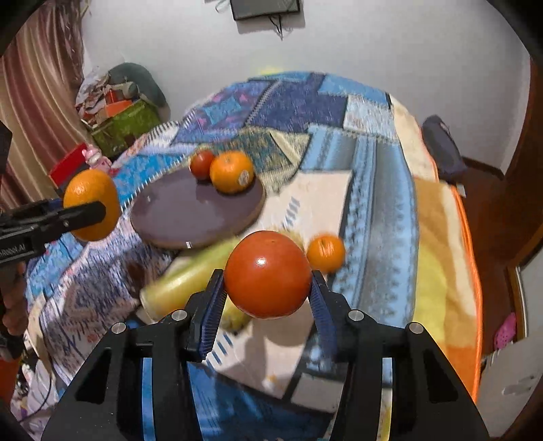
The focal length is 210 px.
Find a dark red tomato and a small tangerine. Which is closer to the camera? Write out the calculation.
Dark red tomato: pixel (202, 165), depth ≈ 30.3 cm
Small tangerine: pixel (326, 253), depth ≈ 17.9 cm
Depths: 17.9 < 30.3
Closer to the camera: small tangerine
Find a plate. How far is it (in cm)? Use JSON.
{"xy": [176, 217], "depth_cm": 26.9}
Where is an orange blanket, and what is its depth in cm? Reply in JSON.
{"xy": [441, 244], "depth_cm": 16.2}
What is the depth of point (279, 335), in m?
0.16
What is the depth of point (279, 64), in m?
1.03
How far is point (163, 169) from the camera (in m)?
0.39
